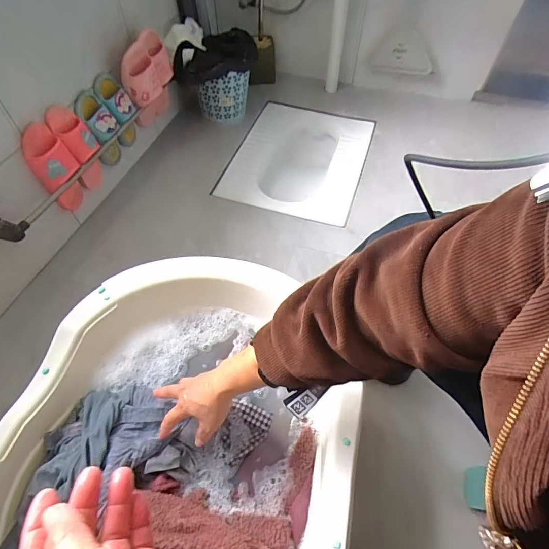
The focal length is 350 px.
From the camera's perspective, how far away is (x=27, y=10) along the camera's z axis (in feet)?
3.346

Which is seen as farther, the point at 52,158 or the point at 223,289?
the point at 52,158

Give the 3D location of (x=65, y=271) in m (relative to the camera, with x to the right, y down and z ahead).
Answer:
(-0.592, -0.009, 1.001)

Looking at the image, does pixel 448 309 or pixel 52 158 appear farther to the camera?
pixel 52 158

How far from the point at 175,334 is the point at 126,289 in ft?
0.406

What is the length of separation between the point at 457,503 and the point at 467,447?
9.3 cm

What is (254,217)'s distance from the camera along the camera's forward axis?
106.4 centimetres

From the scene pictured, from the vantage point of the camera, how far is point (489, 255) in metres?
0.225

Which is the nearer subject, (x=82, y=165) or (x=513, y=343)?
(x=513, y=343)

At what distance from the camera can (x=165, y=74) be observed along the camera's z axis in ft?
3.519

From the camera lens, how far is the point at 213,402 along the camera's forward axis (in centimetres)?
47.0

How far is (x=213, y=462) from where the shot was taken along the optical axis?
22.30 inches

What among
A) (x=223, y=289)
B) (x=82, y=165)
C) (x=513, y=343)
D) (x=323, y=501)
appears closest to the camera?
(x=513, y=343)

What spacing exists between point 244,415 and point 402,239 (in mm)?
437

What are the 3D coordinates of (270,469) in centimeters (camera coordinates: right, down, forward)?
(-0.6, 31.1, 56.1)

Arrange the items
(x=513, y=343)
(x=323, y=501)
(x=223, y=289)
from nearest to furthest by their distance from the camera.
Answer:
(x=513, y=343)
(x=323, y=501)
(x=223, y=289)

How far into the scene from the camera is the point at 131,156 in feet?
3.666

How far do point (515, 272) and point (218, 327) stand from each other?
0.566 m

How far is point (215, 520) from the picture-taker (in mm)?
481

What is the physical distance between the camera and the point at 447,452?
0.644 m

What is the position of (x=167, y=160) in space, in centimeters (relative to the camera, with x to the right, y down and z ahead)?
(-42.6, -45.6, 140.9)

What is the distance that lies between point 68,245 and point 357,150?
1.010 metres

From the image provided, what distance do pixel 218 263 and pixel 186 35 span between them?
877 millimetres
